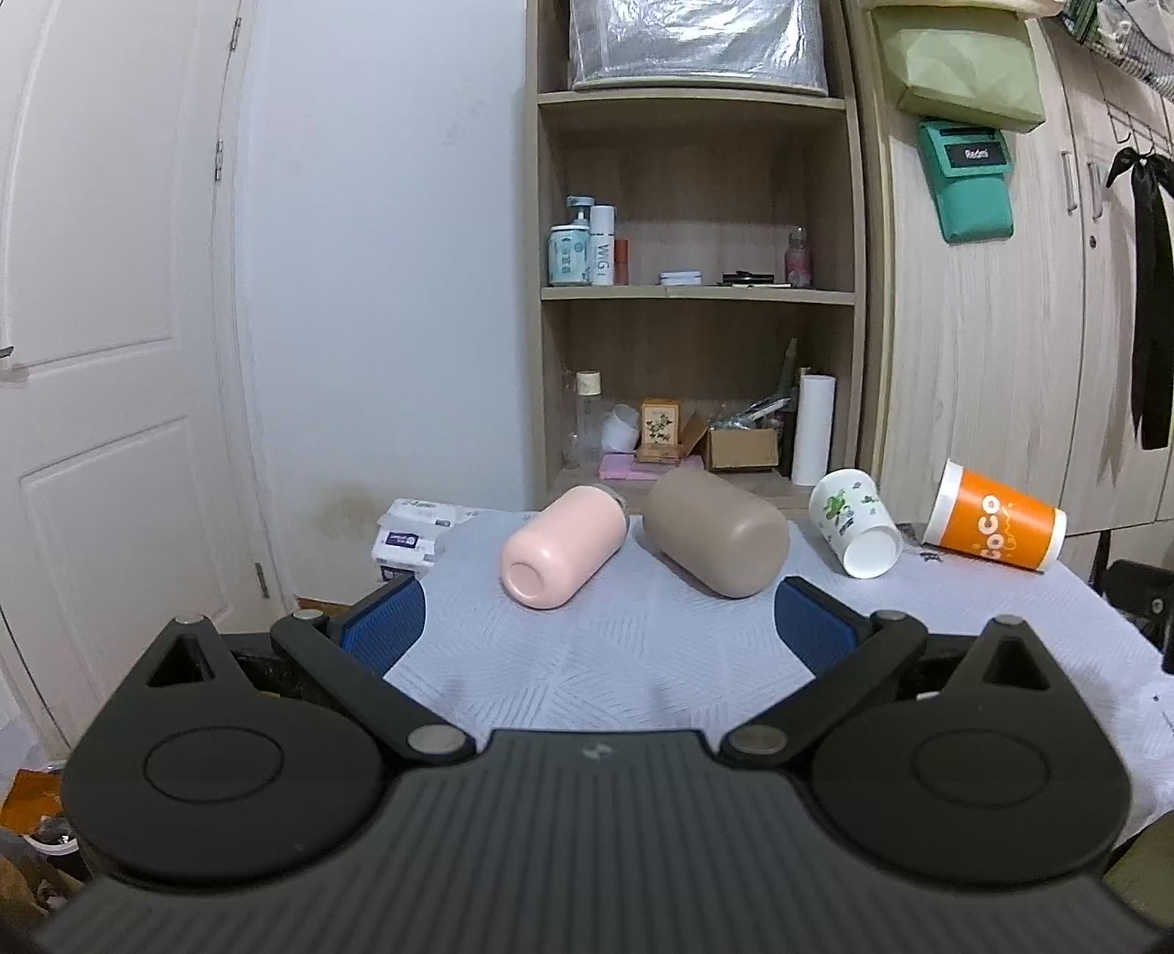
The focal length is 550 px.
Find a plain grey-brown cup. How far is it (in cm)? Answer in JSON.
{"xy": [706, 525], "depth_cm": 38.7}
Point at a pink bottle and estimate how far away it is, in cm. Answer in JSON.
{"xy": [577, 534], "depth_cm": 39.4}
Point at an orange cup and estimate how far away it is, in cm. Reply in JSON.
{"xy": [984, 518], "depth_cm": 38.8}
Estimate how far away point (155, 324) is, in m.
0.882
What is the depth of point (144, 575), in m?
0.857
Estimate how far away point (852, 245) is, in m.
0.701
